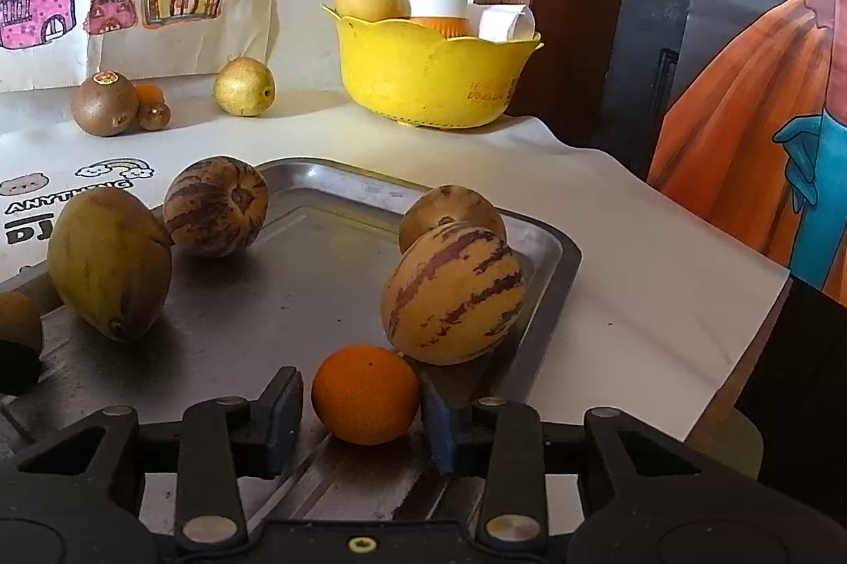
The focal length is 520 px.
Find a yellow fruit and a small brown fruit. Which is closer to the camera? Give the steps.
Yellow fruit: pixel (454, 296), depth ≈ 16.6 cm
Small brown fruit: pixel (443, 205), depth ≈ 22.8 cm
Compare the depths: 16.6 < 22.8
Closer to the camera: yellow fruit
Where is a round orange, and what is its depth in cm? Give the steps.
Pixel: (362, 389)
Endpoints: (365, 345), (365, 444)
Size in the image = 444 - 345 = 99 px
True size ≈ 3.0 cm
Depth = focal length · true size / size in the image = 520 · 3.0 / 99 = 15.8 cm
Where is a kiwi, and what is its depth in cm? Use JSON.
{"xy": [105, 102], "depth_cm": 36.2}
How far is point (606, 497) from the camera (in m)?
0.063
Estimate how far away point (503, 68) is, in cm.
42.0
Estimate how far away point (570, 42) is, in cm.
57.2
